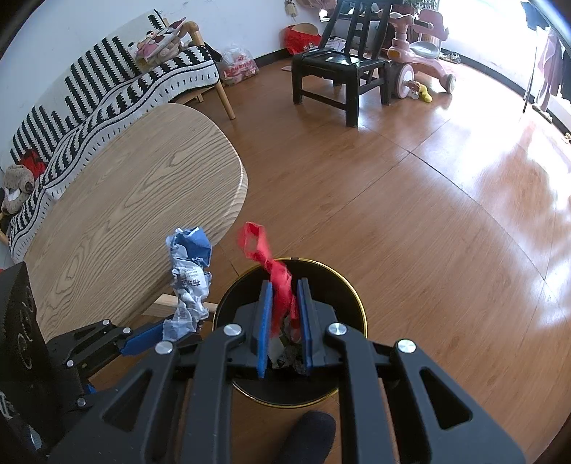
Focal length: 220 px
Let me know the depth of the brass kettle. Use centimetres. I don't see the brass kettle anywhere in the frame.
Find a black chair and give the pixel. (339, 74)
